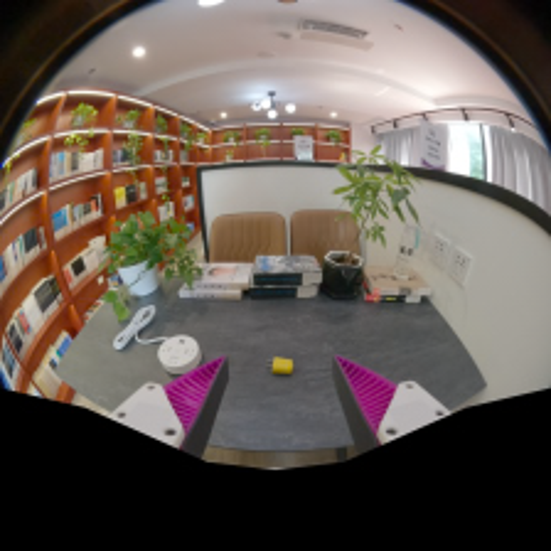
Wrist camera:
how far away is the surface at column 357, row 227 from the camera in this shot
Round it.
121 centimeters from the camera.
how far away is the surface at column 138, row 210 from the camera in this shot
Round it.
221 centimeters from the camera.
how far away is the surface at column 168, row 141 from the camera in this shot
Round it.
248 centimeters from the camera.
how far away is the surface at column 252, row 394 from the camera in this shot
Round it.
37 centimeters from the camera.
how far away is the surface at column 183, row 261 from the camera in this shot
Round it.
67 centimeters from the camera.
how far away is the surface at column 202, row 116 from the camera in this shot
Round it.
320 centimeters from the camera.
